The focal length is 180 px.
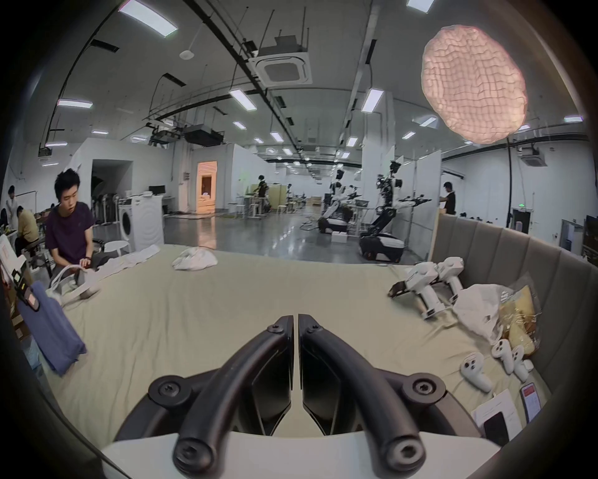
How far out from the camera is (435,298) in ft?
1.608

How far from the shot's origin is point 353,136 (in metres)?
5.719

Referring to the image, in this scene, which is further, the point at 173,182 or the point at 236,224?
the point at 173,182

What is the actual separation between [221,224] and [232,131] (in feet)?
15.088

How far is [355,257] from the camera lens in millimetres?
2648

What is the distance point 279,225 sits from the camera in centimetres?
475.5

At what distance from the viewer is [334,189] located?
3934 millimetres

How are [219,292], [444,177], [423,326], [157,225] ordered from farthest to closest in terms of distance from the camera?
1. [444,177]
2. [157,225]
3. [219,292]
4. [423,326]

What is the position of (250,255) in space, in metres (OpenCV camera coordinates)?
(-0.299, 0.095, 1.050)

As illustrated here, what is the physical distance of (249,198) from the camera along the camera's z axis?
647.6 cm

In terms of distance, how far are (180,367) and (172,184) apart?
806.1 centimetres

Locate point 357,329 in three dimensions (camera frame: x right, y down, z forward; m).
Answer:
(0.172, 0.267, 0.467)

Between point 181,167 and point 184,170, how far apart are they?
0.667 ft

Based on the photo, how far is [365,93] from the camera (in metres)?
4.507

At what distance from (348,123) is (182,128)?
656.6 centimetres

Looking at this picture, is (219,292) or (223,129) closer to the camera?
(219,292)

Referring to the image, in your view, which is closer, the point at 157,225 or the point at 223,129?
the point at 157,225

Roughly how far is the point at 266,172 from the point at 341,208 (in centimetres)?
439.2

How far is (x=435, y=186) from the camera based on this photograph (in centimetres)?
204.7

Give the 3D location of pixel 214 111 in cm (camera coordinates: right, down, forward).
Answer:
(-340.0, -513.8, 533.6)

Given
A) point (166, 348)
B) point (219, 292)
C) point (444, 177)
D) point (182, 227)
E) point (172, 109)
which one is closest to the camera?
point (166, 348)

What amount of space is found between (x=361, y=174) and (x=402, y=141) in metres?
2.987

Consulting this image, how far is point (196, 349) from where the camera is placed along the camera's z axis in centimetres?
33.7
